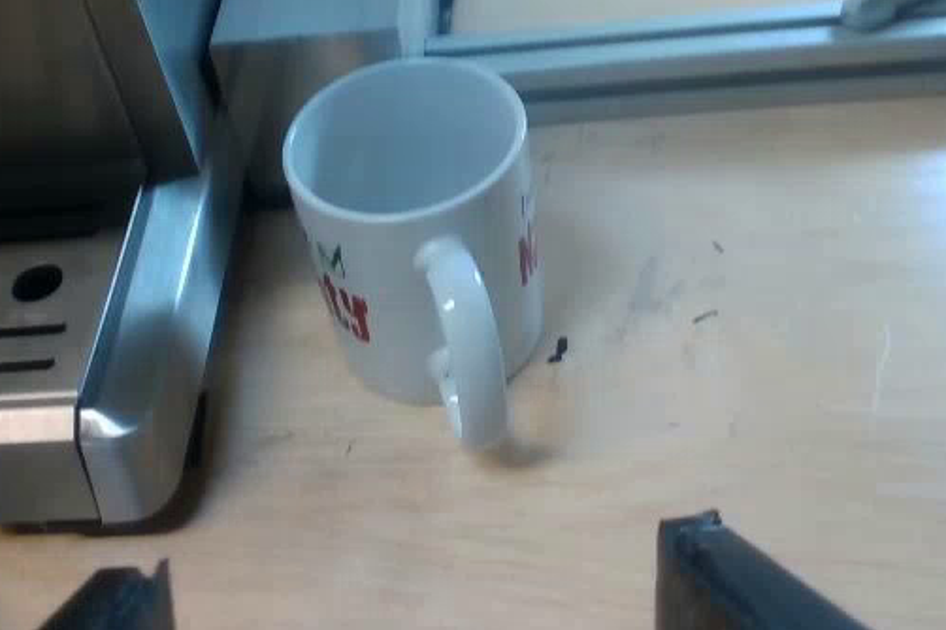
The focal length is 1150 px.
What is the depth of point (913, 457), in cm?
38.0
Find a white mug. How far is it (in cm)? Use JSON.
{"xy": [407, 163], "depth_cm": 42.0}
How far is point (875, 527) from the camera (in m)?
0.365
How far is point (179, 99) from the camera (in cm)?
43.2
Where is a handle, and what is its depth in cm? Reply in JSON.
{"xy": [466, 366], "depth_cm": 35.2}
